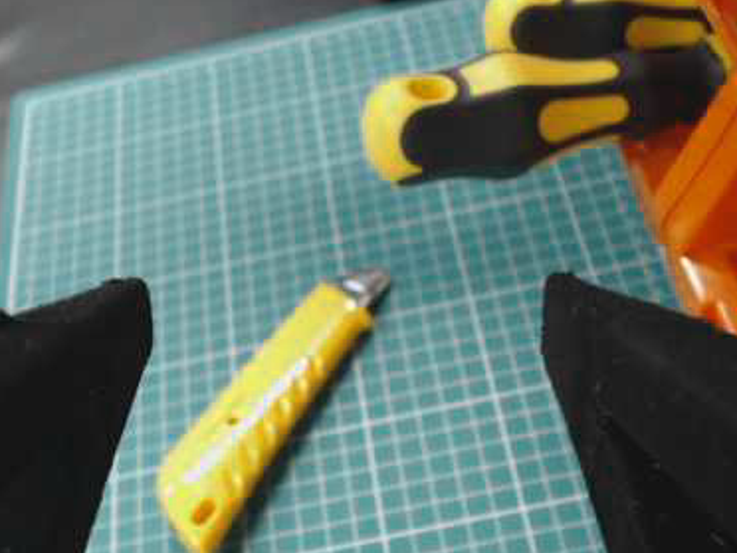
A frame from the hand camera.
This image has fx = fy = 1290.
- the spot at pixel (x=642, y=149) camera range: 33 cm
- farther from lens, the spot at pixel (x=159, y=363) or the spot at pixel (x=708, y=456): the spot at pixel (x=159, y=363)
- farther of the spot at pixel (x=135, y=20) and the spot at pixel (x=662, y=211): the spot at pixel (x=135, y=20)
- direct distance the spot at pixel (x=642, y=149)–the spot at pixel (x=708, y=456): 23 cm
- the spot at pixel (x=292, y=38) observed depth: 63 cm
